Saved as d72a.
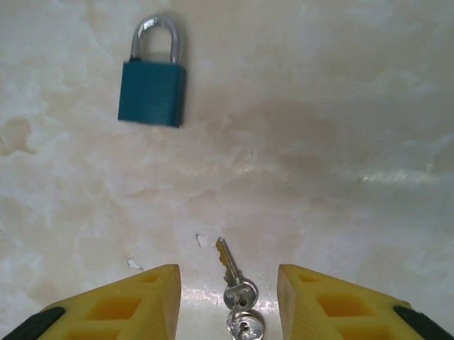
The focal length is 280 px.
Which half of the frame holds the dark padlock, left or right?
left
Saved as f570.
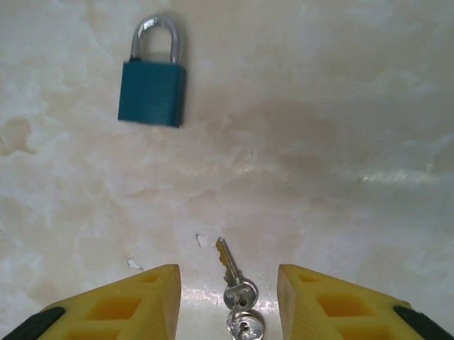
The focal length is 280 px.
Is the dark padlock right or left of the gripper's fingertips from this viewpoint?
left
